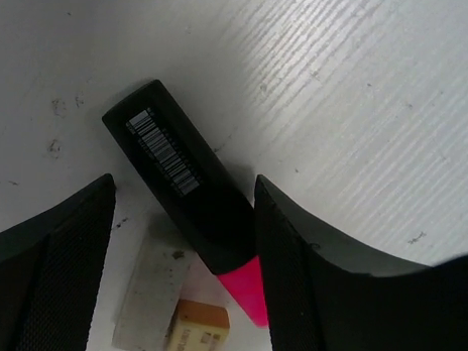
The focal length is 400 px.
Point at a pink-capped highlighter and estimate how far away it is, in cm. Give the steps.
Position in the image: (180, 166)
Edge pixels: (176, 225), (235, 183)
Apparent size = √((235 - 176)² + (225 - 183)²) = 72 px
Actual size ≈ 2.6 cm
Distance = focal length × actual size / apparent size = 400 × 2.6 / 72 = 14.4 cm
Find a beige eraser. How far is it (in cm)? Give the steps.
Position in the image: (196, 340)
Edge pixels: (170, 334), (221, 348)
Apparent size = √((221 - 170)² + (348 - 334)²) = 53 px
Actual size ≈ 2.2 cm
Distance = focal length × actual size / apparent size = 400 × 2.2 / 53 = 16.6 cm
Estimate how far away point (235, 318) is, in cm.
17.4
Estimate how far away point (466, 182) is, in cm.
15.6
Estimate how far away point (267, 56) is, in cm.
13.7
